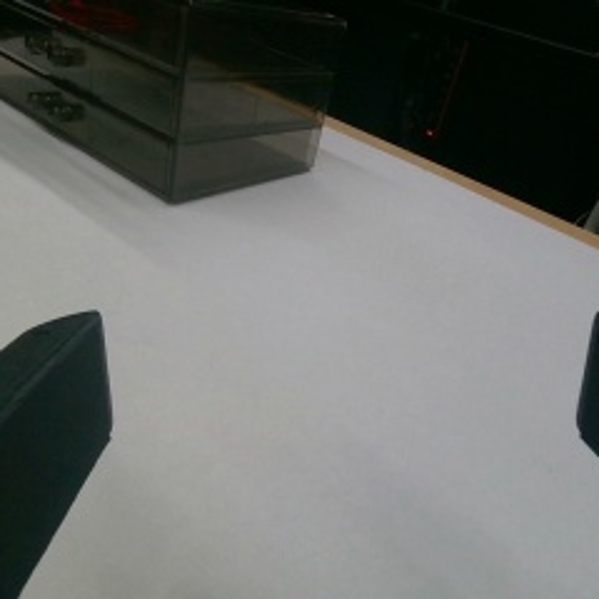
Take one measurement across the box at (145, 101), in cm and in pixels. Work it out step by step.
Actual size ~ 22.6 cm
Opposite edges: (6, 101), (328, 101)
Size in pixels = 328 - 6 = 322 px
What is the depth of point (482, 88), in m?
1.867
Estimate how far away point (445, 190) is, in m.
0.434
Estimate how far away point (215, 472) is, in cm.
16.2
